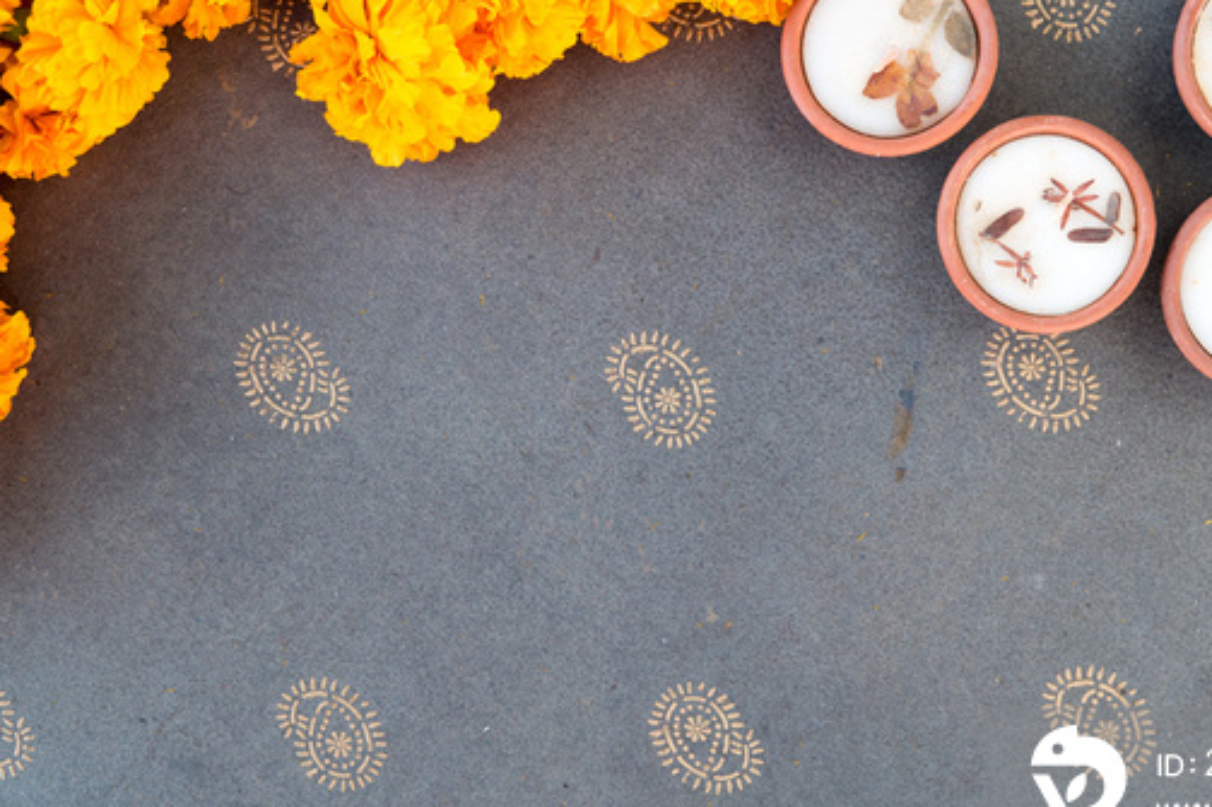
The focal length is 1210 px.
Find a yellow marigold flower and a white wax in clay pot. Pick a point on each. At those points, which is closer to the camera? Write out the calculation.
Yellow marigold flower: pixel (393, 56), depth ≈ 28.9 cm
White wax in clay pot: pixel (1046, 225), depth ≈ 32.1 cm
Compare the depths: 28.9 < 32.1
Closer: yellow marigold flower
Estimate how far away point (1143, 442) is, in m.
0.340
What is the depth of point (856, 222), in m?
0.340
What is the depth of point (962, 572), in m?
0.345
